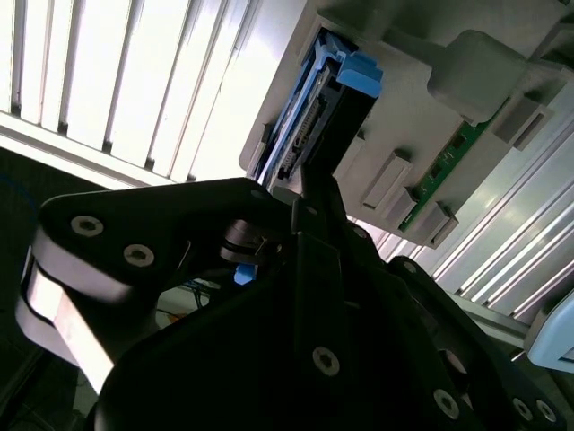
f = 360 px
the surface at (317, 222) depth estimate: 12 cm
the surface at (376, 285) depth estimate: 10 cm
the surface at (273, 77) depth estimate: 28 cm
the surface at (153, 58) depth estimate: 28 cm
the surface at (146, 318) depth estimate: 8 cm
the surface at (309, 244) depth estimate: 10 cm
